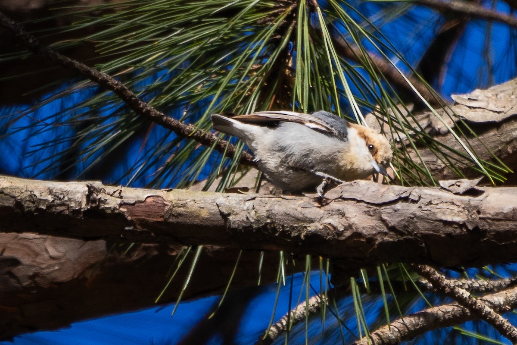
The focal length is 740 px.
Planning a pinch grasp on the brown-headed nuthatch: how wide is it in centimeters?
4.3
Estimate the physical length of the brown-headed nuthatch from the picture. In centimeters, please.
9.5
